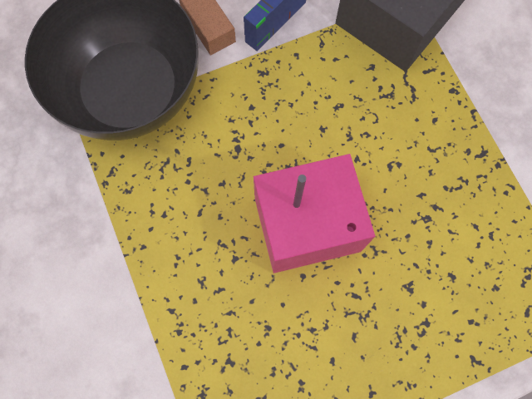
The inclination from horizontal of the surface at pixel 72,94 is 43°.
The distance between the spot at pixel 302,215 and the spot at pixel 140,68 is 22.1 centimetres.
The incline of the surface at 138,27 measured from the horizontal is 49°.
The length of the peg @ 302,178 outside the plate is 6.5 centimetres.
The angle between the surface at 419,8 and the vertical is 90°.
